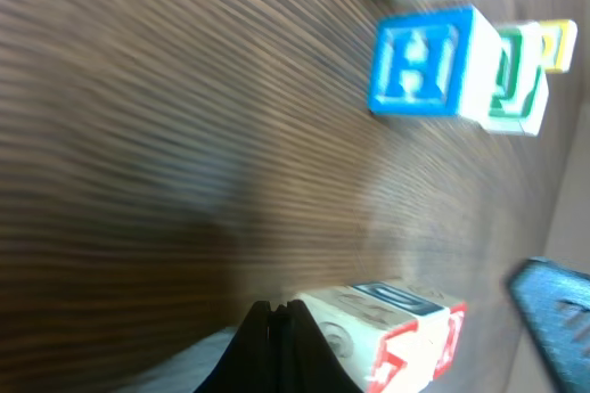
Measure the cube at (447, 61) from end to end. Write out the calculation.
Real size ≈ 3.9 cm
Endpoints: (374, 57), (496, 64)
Size in the image = √((496 − 374)² + (64 − 57)²) = 122 px
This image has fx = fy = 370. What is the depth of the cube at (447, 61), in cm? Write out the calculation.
Depth = focal length × real size / size in the image = 370 × 3.9 / 122 = 11.8 cm
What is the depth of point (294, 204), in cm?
10.7
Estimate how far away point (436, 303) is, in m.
0.141
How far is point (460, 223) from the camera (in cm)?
24.0
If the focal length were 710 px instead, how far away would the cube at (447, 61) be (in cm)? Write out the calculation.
Depth = focal length × real size / size in the image = 710 × 3.9 / 122 = 22.7 cm
